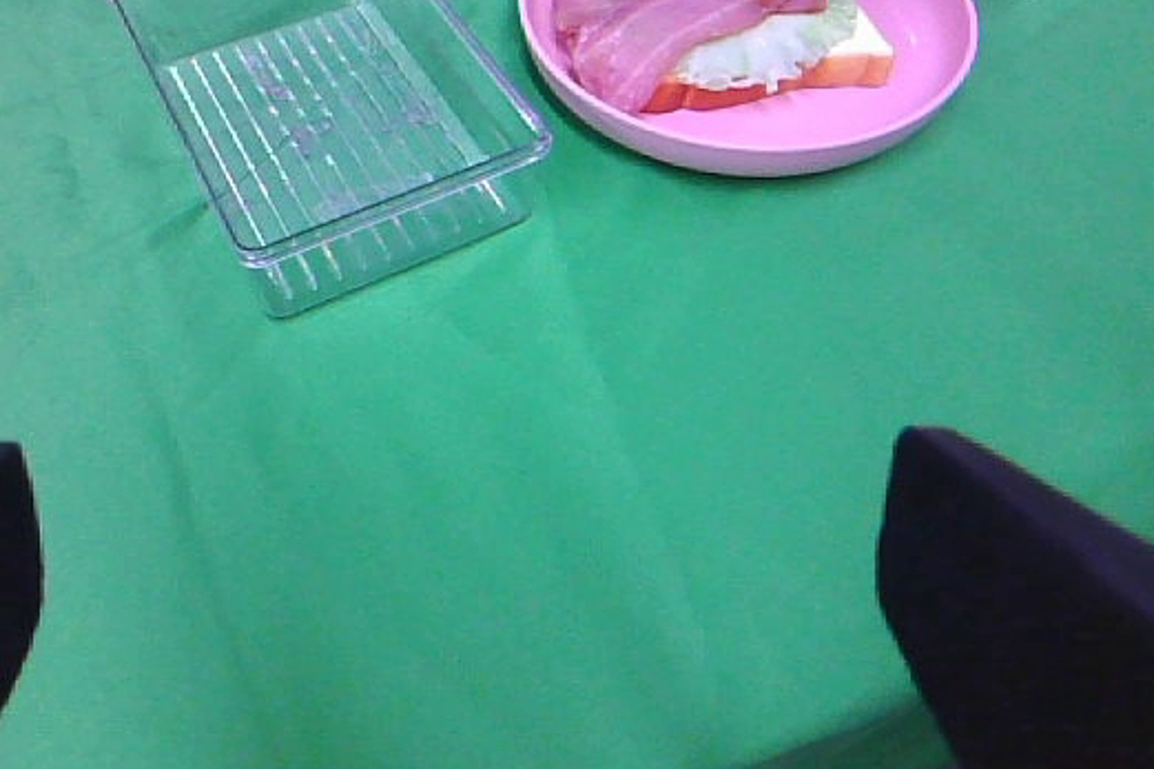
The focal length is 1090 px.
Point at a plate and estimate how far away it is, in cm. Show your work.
Position in the image: (811, 129)
Opposite edges: (521, 22), (975, 22)
Size in the image = 975 - 521 = 454 px
True size ~ 20.8 cm
Distance from the camera = focal length * true size / size in the image = 1090 * 20.8 / 454 = 49.9 cm
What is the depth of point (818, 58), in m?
0.499
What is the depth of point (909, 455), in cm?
11.5
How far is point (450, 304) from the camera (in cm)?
44.2
